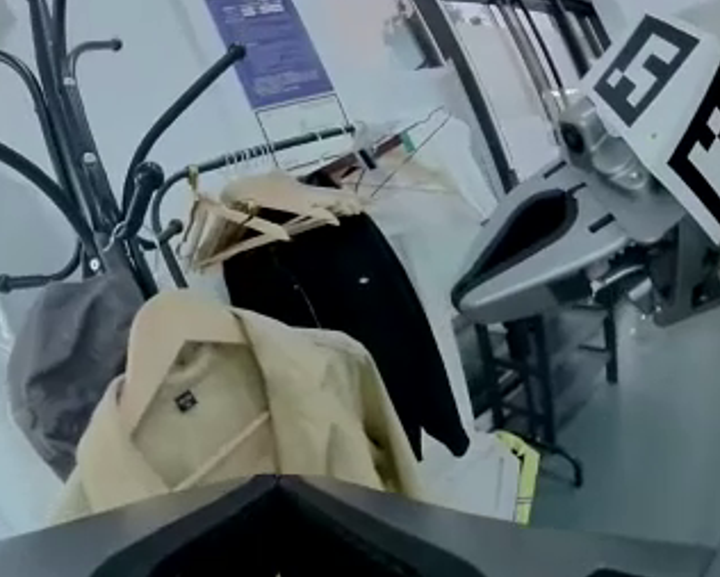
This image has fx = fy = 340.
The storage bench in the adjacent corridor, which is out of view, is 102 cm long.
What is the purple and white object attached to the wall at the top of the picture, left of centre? A poster
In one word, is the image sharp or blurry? Blurry
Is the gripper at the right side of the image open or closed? It cannot be determined with certainty from this view.
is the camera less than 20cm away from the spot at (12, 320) Nope.
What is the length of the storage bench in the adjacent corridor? 102 cm
